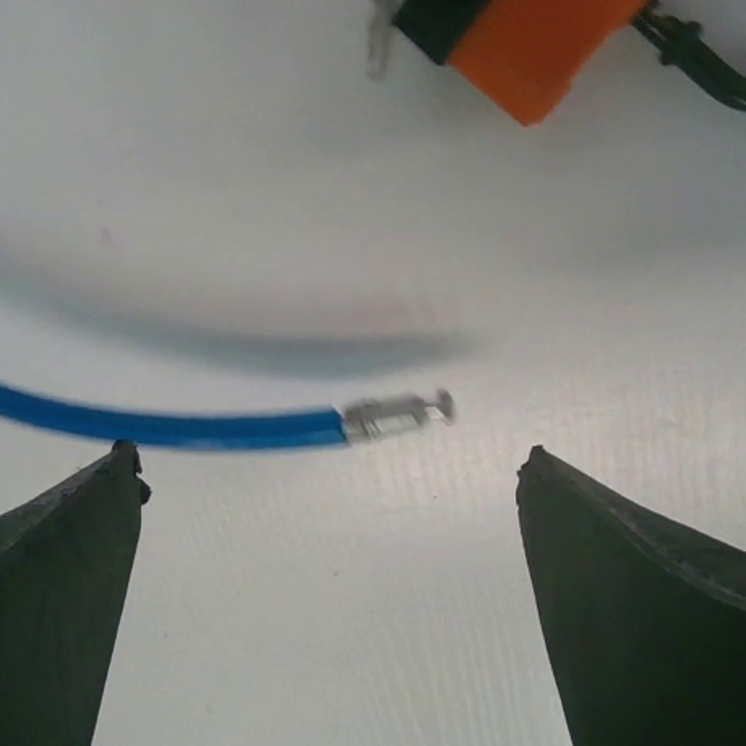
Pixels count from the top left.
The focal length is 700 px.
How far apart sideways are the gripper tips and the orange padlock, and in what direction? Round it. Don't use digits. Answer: Right by four centimetres.
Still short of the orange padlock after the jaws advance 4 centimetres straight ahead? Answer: Yes.
